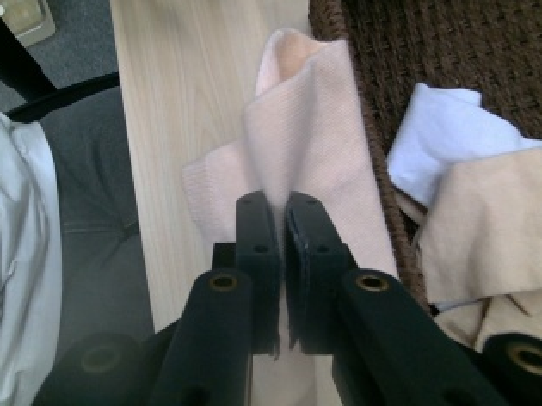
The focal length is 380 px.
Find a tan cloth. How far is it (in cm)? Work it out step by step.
Pixel: (506, 241)
Edges: (493, 157), (523, 308)
Size in pixels = √((523 - 493)² + (308 - 157)²) = 154 px
Actual size ≈ 9.1 cm
Distance from the camera = focal length · actual size / size in pixels = 380 · 9.1 / 154 = 22.5 cm
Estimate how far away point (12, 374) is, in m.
0.345
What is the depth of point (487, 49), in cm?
27.6
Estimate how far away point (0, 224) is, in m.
0.337
